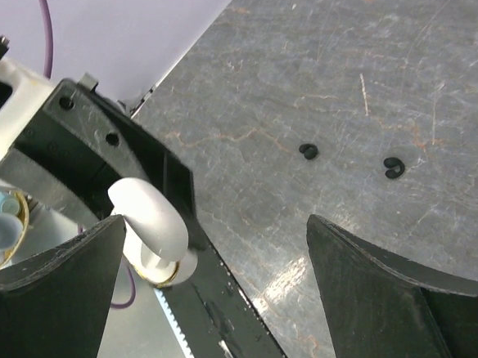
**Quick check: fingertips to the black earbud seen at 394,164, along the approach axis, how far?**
About 7.1 inches.

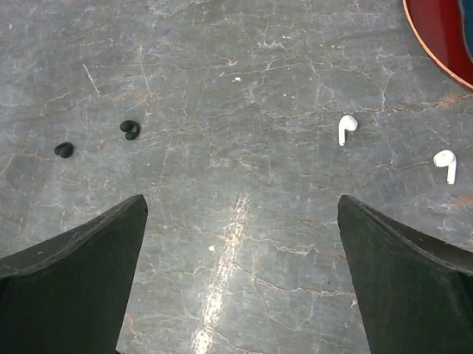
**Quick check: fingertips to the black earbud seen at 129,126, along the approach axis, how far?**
About 9.3 inches.

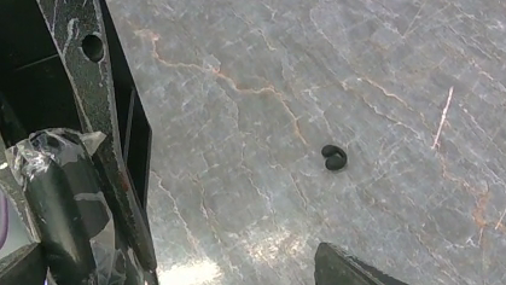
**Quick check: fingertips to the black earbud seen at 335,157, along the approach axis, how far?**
About 9.3 inches.

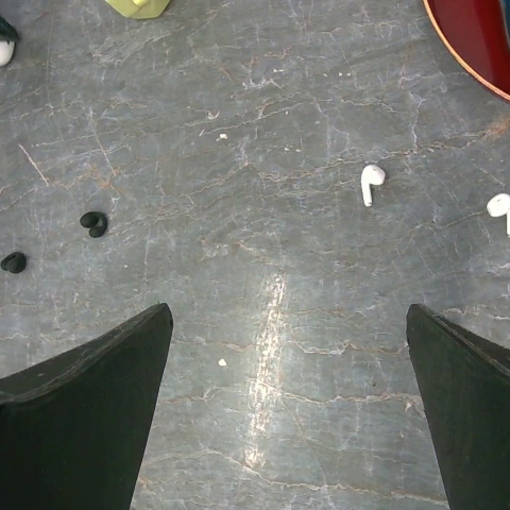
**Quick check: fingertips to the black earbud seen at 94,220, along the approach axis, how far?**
About 8.3 inches.

